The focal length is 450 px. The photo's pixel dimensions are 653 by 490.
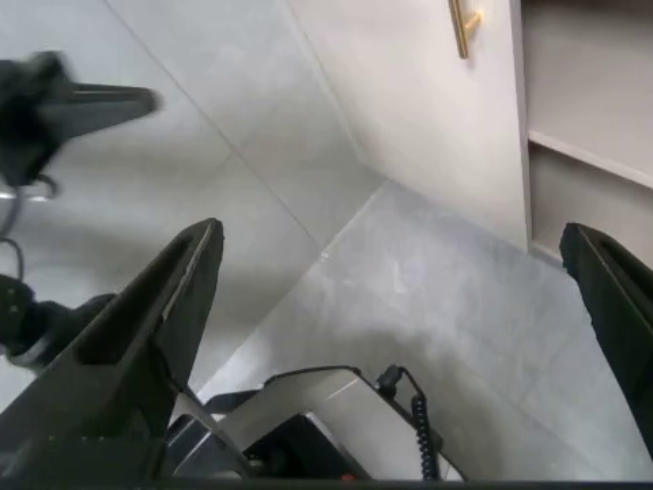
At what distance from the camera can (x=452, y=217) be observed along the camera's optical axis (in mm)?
1026

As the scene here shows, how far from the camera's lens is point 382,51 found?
2.006ft

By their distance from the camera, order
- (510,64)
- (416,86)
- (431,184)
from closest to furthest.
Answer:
(510,64) → (416,86) → (431,184)

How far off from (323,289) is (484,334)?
398mm

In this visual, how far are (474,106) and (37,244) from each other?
0.662m

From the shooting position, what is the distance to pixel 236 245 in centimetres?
95.1

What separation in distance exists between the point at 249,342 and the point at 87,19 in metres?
0.755

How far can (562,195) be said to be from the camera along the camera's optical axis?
30.45 inches

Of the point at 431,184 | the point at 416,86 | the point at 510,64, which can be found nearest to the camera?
the point at 510,64

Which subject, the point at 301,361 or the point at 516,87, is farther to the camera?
the point at 301,361

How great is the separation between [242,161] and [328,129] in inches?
8.06

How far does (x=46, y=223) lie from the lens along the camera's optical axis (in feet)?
2.270

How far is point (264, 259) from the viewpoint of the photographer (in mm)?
1027

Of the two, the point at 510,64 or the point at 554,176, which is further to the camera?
the point at 554,176

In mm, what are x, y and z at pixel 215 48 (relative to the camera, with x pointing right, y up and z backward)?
(-170, 305, -703)

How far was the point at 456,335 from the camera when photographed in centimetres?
89.8

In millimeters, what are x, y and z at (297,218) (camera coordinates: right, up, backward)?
(-65, 61, -1024)

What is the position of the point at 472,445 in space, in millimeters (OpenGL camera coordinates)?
(267, -367, -793)

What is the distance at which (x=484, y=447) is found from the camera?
0.783 meters

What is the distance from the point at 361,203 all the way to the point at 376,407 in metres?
0.597

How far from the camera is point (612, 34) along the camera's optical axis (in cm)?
57.3

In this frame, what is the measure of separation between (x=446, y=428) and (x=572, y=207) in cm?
46.8

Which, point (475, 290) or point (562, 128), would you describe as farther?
point (475, 290)
